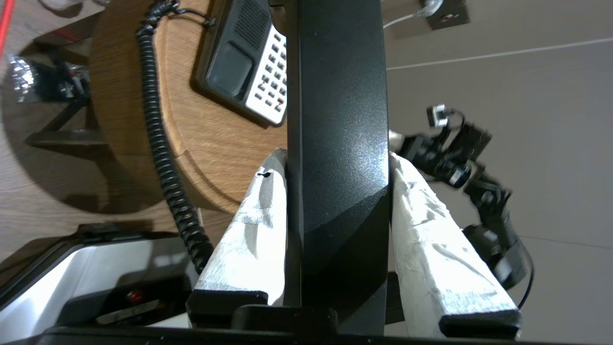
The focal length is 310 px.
[INFO] farther from lens, the point at x=127, y=289 or the phone handset at x=338, y=120: The point at x=127, y=289
[INFO] shallower of the point at x=14, y=123 and the point at x=266, y=45: The point at x=266, y=45
[INFO] camera-to-point at x=105, y=316 distance: 60.9 cm
[INFO] sensor-to-point at x=208, y=185 distance: 40.3 cm
[INFO] estimated depth of the point at x=134, y=150: 38.5 cm
[INFO] estimated depth of the point at x=498, y=94: 88.5 cm
